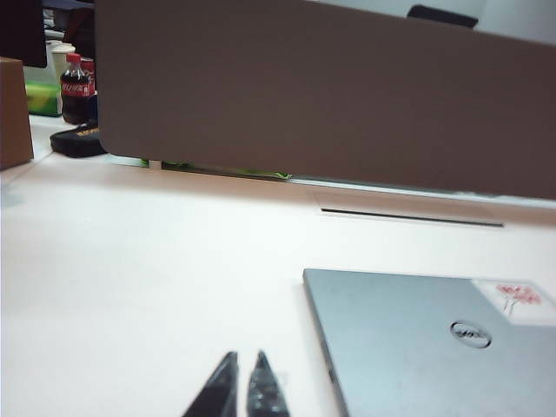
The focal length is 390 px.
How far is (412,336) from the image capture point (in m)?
0.41

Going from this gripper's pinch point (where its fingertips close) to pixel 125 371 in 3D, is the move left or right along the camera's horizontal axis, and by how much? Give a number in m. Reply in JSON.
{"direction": "left", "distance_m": 0.128}

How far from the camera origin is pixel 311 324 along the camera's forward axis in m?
0.43

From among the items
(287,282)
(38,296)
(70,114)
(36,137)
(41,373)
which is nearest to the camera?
(41,373)

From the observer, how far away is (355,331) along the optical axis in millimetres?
402

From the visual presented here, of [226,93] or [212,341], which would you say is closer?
[212,341]

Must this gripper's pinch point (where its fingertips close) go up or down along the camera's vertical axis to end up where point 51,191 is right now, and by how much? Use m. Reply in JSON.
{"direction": "up", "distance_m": 0.067}

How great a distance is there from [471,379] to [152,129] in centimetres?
66.2

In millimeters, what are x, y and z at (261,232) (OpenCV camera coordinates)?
(-37, 36, 616)

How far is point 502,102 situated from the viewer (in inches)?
31.47

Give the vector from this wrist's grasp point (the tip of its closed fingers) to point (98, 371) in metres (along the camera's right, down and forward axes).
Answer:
(-0.150, 0.100, 0.242)

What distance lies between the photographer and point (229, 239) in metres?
0.58

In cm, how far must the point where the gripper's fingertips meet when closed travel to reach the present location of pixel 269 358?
30.2

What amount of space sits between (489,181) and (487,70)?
0.25 m

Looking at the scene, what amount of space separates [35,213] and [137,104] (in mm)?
277

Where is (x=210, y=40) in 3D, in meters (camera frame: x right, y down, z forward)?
(-0.132, -0.299, 0.699)

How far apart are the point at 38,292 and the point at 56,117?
2.531ft

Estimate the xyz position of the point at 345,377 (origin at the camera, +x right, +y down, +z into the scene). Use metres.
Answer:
(0.052, 0.146, 0.343)

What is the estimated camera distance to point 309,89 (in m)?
0.75

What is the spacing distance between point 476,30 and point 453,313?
21.69 inches

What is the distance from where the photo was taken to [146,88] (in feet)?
2.38

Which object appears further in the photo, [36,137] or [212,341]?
[36,137]

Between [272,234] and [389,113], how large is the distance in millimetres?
369

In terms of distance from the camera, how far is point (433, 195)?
91.6 centimetres

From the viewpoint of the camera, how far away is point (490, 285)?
0.53 m

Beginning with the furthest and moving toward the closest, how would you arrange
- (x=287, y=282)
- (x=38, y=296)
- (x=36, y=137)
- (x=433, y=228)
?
1. (x=36, y=137)
2. (x=433, y=228)
3. (x=287, y=282)
4. (x=38, y=296)
